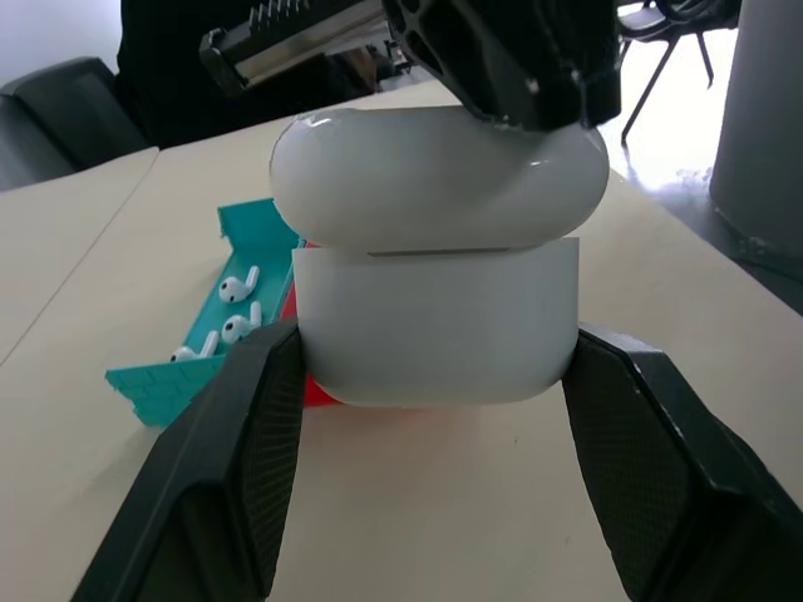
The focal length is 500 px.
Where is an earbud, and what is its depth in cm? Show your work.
Pixel: (232, 289)
Edge pixels: (219, 295), (257, 278)
Size in pixels = √((257 − 219)² + (295 − 278)²) = 42 px
Real size ≈ 3.1 cm
Depth = focal length × real size / size in pixels = 500 × 3.1 / 42 = 36.9 cm
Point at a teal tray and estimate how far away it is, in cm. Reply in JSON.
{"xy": [159, 389], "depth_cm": 25.5}
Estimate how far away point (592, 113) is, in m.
0.061
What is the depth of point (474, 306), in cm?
8.2
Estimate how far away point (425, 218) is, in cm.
7.4
